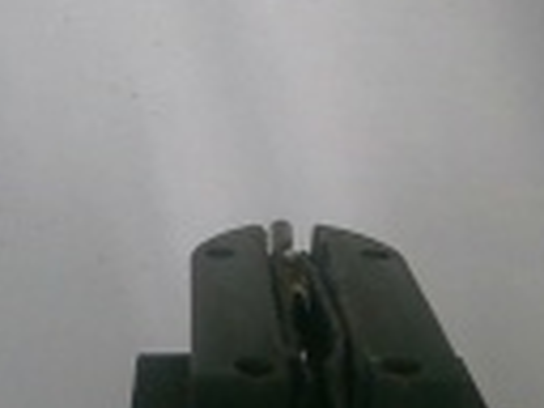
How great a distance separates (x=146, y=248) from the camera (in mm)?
171

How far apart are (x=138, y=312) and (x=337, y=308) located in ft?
0.264

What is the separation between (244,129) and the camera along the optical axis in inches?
6.73

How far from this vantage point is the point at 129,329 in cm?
17.0

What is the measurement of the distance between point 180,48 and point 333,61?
2.8cm

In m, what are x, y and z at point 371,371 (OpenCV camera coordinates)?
(0.009, 0.015, 0.081)

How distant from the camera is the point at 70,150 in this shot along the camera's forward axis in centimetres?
17.3

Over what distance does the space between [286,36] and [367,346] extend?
9.7 cm

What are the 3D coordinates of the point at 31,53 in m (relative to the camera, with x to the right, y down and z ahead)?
(-0.045, -0.028, 0.174)

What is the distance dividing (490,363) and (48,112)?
0.305 feet

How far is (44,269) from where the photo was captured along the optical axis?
6.75 inches

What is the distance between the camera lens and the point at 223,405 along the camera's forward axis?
0.080m

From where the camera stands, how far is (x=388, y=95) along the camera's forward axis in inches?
6.68

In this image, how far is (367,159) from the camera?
16.9 centimetres

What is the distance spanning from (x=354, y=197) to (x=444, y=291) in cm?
2.3

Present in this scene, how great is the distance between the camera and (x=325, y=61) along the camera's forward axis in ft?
0.561

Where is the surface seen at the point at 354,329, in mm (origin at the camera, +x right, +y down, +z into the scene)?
(8, 12, 89)
